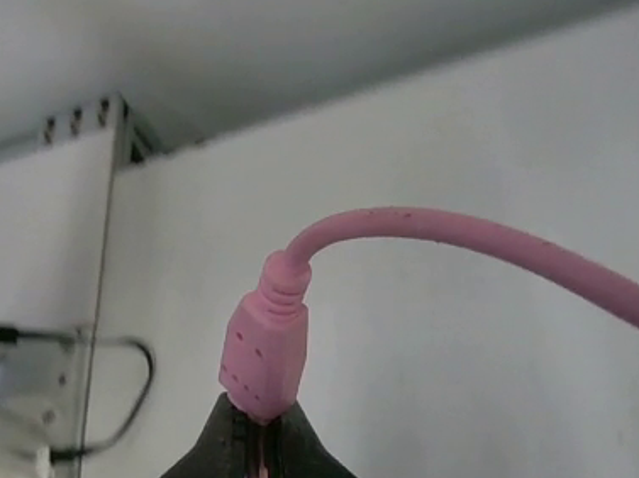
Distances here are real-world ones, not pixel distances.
point 51,34 to point 55,424 dist: 33.5 centimetres
depth at point 55,424: 41.7 centimetres
range offset point 51,34 behind point 312,402: 17.7 centimetres
point 417,363 depth: 38.3 centimetres
camera-to-point 475,194 distance: 43.4 centimetres
estimated 3D distance, point 312,402 to point 475,194: 16.6 centimetres
